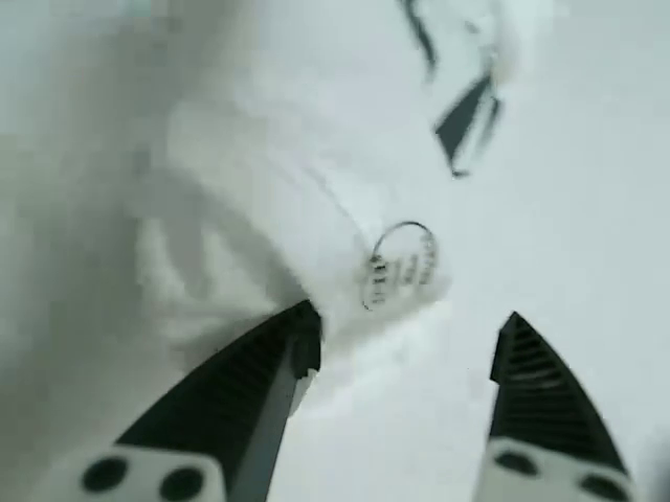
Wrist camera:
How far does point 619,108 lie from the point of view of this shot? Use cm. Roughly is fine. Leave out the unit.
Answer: 25
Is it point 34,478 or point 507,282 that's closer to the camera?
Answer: point 34,478
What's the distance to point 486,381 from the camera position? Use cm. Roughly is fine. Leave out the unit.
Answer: 19
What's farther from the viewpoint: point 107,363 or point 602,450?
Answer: point 107,363
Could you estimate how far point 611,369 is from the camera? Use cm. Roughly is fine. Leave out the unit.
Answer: 21
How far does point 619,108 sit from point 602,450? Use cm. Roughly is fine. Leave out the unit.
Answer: 22
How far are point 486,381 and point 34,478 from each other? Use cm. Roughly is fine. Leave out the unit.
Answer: 16
